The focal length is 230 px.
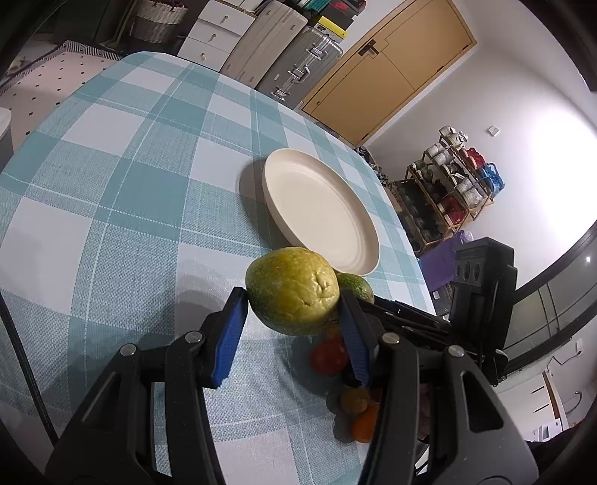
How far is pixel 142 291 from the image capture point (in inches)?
5.34

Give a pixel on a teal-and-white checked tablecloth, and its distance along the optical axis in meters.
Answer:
[123,208], 0.154 meters

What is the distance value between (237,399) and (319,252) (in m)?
0.195

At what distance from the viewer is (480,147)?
1.741 metres

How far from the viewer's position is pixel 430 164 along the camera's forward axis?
1.891 meters

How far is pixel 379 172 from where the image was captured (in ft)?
7.956

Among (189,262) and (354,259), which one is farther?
(354,259)

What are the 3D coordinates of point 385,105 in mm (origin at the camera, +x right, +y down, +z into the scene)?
(1247, -1733, 2567)

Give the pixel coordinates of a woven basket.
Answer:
(159,18)

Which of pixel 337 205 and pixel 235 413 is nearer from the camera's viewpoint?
pixel 235 413

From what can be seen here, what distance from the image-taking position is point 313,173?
371 mm

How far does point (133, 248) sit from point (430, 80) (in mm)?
3535

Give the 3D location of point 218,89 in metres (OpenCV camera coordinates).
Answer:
(-0.146, -0.283, 0.368)

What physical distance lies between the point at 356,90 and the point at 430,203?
1683 millimetres

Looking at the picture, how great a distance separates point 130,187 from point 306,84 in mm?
1938

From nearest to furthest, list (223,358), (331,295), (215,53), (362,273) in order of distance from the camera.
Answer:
(223,358) → (331,295) → (362,273) → (215,53)

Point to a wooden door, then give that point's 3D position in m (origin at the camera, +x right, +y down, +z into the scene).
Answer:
(388, 63), at (1.143, -2.055, 2.012)

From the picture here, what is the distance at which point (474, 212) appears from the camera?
1.483 metres

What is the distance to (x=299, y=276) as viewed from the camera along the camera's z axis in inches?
4.32

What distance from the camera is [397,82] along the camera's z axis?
224.8cm
